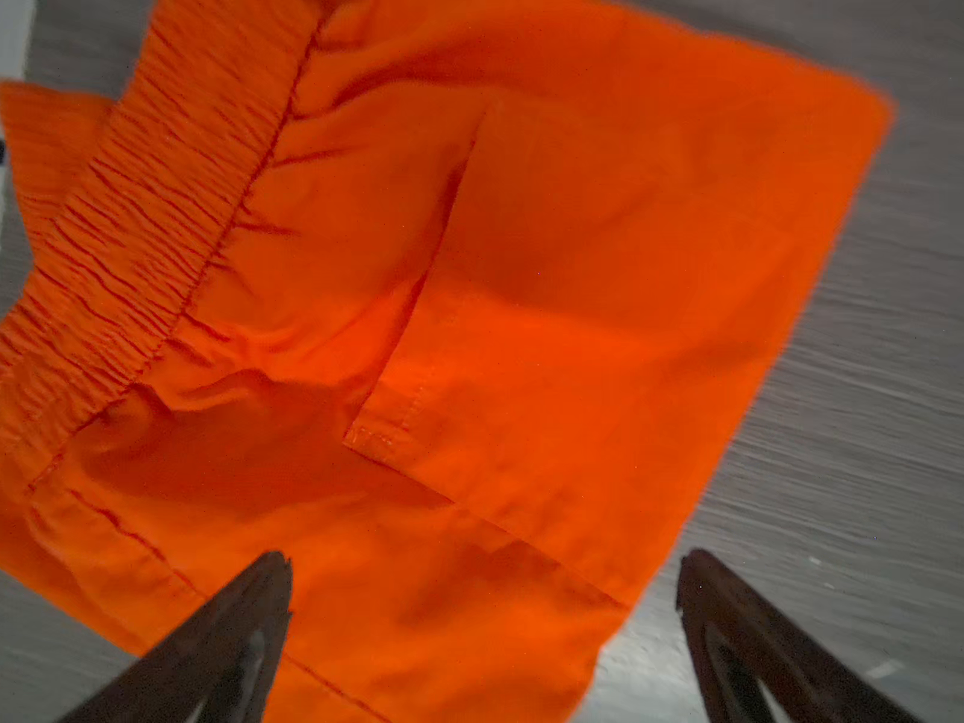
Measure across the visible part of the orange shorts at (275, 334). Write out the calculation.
Physical size ≈ 28.7 cm
Edges: (23, 291), (743, 416)
Size in pixels = √((743 − 23)² + (416 − 291)²) = 731 px
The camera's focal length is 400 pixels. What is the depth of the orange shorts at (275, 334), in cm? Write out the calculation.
Distance from the camera = focal length × physical size / size in pixels = 400 × 28.7 / 731 = 15.7 cm
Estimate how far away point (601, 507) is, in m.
0.17
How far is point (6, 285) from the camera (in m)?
0.18
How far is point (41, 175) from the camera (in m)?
0.16
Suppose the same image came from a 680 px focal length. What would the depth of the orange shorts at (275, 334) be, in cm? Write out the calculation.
Distance from the camera = focal length × physical size / size in pixels = 680 × 28.7 / 731 = 26.7 cm
